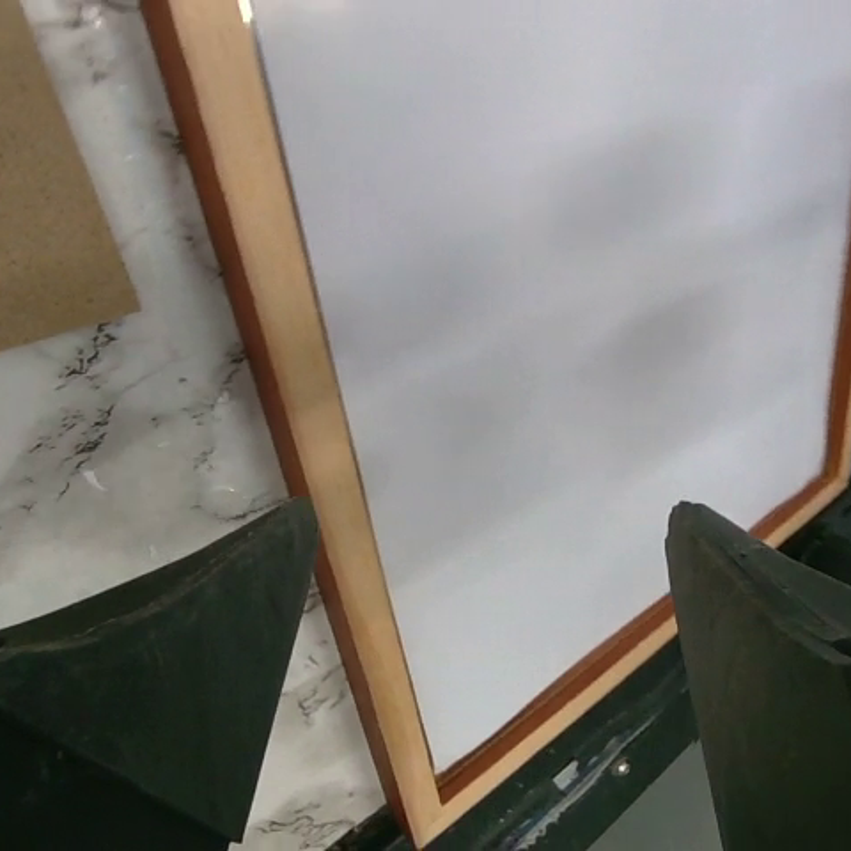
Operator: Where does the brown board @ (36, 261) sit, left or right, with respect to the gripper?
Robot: left
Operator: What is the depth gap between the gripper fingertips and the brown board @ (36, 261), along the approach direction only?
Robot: roughly 1.5 inches
